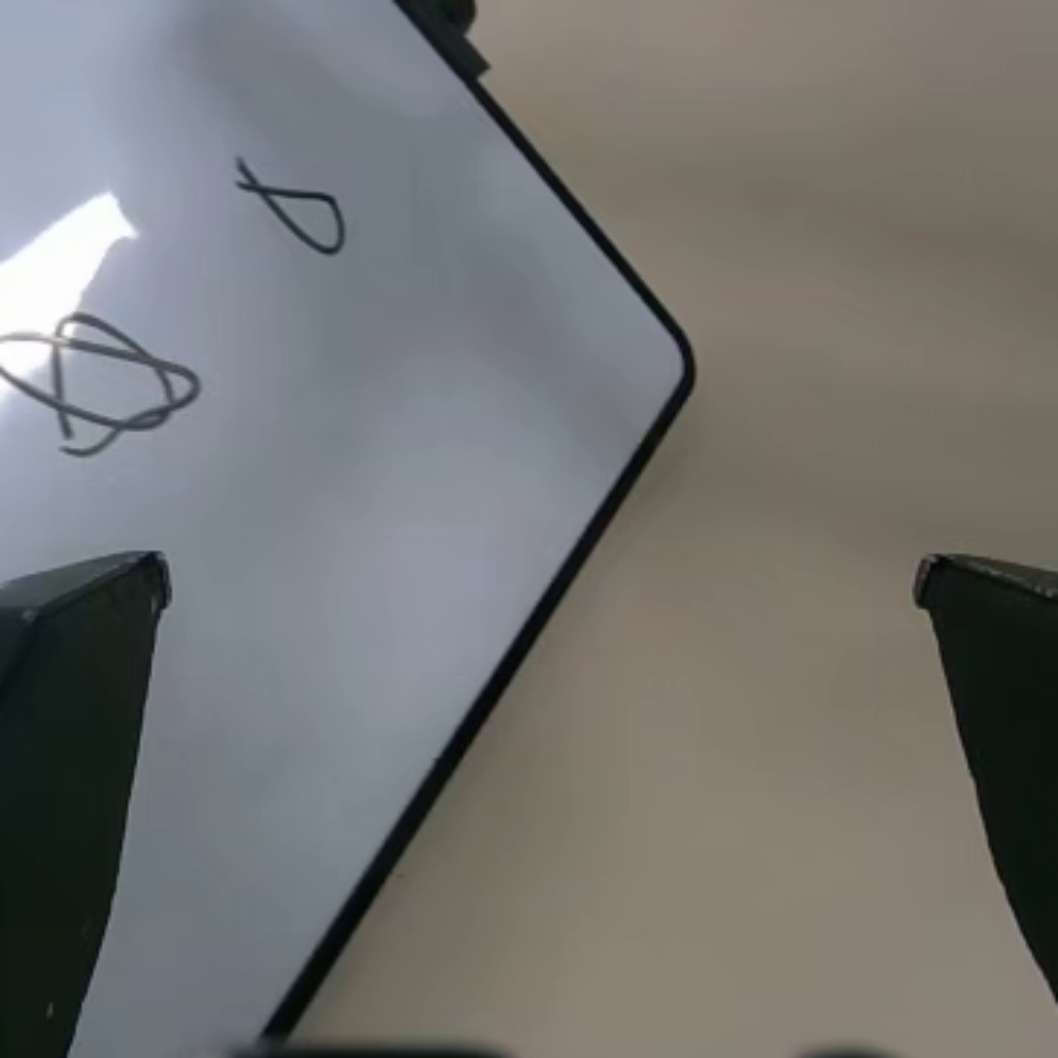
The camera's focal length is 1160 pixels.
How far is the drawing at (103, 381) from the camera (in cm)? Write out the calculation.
Real size ≈ 2.4 cm
Edges: (55, 323), (145, 431)
Size in pixels = sqrt((145 - 55)^2 + (431 - 323)^2) = 141 px
Distance = focal length * real size / size in pixels = 1160 * 2.4 / 141 = 19.7 cm
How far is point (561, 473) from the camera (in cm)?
26.7
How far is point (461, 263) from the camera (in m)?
0.265
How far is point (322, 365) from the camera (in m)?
0.233
